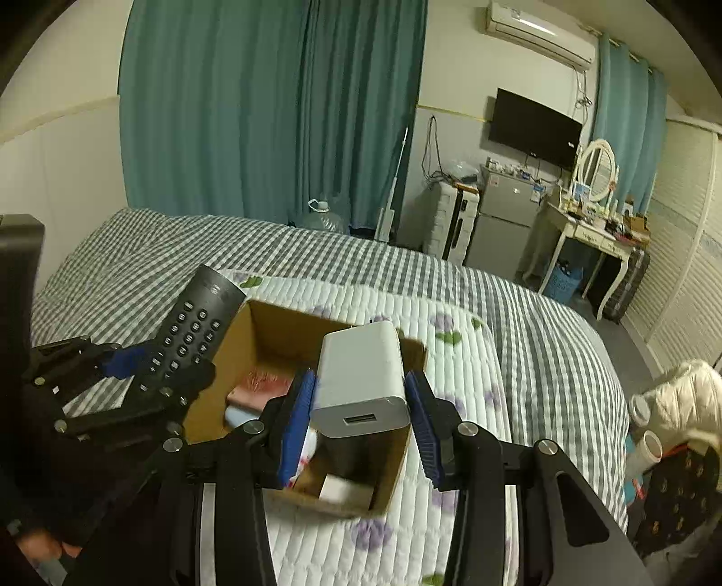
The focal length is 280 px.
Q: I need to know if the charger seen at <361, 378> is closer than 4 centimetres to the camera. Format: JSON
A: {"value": false}
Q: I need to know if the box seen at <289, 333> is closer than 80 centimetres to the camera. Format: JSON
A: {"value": true}
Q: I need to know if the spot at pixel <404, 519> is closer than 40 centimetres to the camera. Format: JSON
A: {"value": true}
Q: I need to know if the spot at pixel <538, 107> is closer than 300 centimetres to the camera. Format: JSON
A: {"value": true}
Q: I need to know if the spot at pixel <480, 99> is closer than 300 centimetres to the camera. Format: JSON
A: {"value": true}
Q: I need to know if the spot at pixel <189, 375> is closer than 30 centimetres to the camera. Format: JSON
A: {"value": true}
